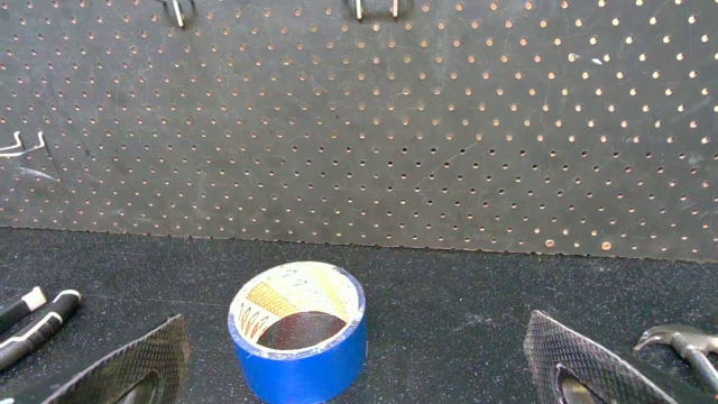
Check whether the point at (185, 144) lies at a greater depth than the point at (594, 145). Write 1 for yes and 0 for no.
1

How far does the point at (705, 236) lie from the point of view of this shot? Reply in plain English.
The depth is 0.331 m.

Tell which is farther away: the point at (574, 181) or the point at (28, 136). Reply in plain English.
The point at (28, 136).

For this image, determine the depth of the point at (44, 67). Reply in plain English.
The depth is 0.349 m.

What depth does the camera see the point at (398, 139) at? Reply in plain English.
About 0.331 m.

